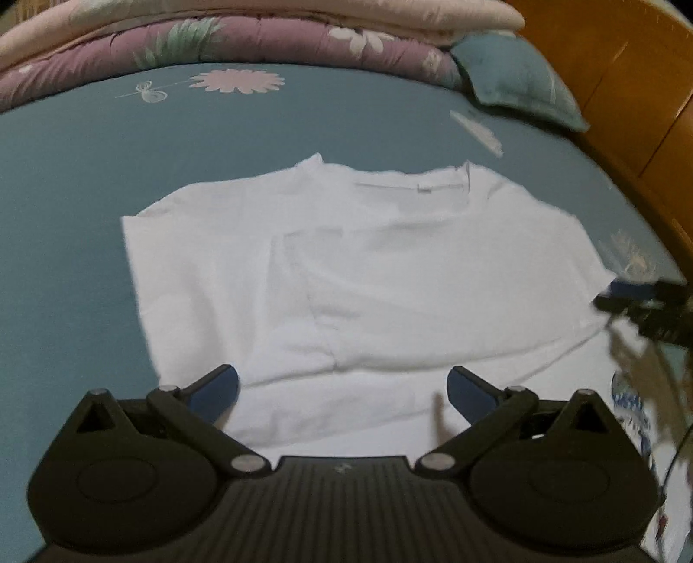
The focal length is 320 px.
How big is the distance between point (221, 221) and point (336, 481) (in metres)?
0.189

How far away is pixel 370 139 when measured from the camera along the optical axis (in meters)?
0.342

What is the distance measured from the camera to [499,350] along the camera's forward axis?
197 mm

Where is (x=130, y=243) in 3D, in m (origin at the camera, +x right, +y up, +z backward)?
(-0.137, 0.031, -0.173)

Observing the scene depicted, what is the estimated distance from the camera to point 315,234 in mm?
220

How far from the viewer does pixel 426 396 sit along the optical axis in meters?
0.169

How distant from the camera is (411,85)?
0.556 meters

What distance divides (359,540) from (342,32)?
0.722 m

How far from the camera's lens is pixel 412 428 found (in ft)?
0.517

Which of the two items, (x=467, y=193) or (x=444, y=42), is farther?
(x=444, y=42)

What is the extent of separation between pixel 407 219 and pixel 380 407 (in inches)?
6.15

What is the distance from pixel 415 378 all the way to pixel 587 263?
11.10 inches

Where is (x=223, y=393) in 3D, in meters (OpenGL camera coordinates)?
(-0.050, -0.042, -0.124)

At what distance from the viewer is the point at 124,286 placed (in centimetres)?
16.5

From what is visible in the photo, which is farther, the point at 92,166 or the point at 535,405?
the point at 92,166

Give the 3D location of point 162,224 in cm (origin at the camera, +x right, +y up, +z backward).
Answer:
(-12.1, 4.5, -18.8)

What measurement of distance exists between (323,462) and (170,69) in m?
0.629

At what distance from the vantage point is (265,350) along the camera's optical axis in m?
0.163

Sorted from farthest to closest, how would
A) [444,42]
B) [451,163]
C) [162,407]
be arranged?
[444,42], [451,163], [162,407]

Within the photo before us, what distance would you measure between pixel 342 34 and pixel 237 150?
1.481 feet

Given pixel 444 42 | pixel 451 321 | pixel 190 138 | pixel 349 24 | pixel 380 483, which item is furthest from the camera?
pixel 444 42

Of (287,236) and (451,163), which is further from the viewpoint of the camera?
(451,163)

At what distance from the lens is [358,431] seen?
15.1cm
